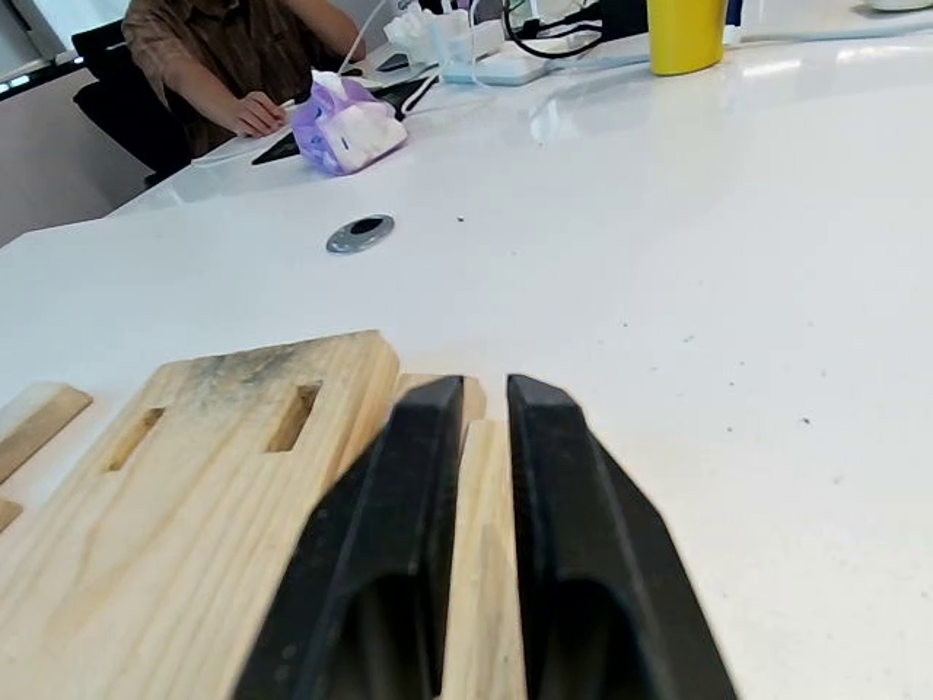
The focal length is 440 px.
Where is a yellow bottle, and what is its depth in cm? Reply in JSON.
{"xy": [685, 28], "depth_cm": 40.9}
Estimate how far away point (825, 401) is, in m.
0.151
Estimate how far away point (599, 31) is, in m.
0.616
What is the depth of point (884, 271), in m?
0.184
